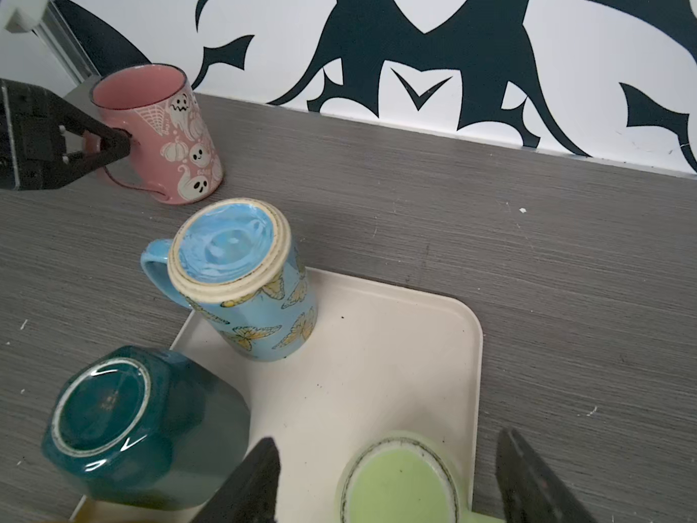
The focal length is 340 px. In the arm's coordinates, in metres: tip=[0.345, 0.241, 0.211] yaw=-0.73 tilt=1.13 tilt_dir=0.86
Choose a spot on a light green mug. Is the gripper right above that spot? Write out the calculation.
Light green mug: pixel (400, 505)
Where the gripper would land: (397, 484)
Offset right in the image ≈ 0.002 m
Offset up in the image ≈ -0.008 m
Image right, in the arm's axes = (cos(yaw), sin(yaw)) = (cos(-0.73), sin(-0.73)) = (0.745, -0.667)
Image up, in the arm's axes = (-sin(yaw), cos(yaw)) = (0.667, 0.745)
Move = offset right × image right + offset up × image up = 0.002 × (0.745, -0.667) + (-0.008) × (0.667, 0.745) = (-0.004, -0.007) m
Goal = tip + move = (0.345, 0.241) + (-0.004, -0.007) = (0.341, 0.234) m
Distance to move = √((-0.004)² + (-0.007)²) = 0.008 m
Lined up (within 0.02 m)? 0.008 < 0.02, so yes
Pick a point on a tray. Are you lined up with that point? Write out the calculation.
Tray: pixel (384, 370)
Where the gripper would land: (397, 484)
Offset right in the image ≈ -0.013 m
Offset up in the image ≈ 0.089 m
Image right, in the arm's axes = (cos(yaw), sin(yaw)) = (cos(-0.73), sin(-0.73)) = (0.745, -0.667)
Image up, in the arm's axes = (-sin(yaw), cos(yaw)) = (0.667, 0.745)
Move = offset right × image right + offset up × image up = -0.013 × (0.745, -0.667) + 0.089 × (0.667, 0.745) = (0.050, 0.075) m
Goal = tip + move = (0.345, 0.241) + (0.050, 0.075) = (0.395, 0.316) m
Distance to move = √(0.050² + 0.075²) = 0.090 m
Lined up (within 0.02 m)? 0.090 ≥ 0.02, so no
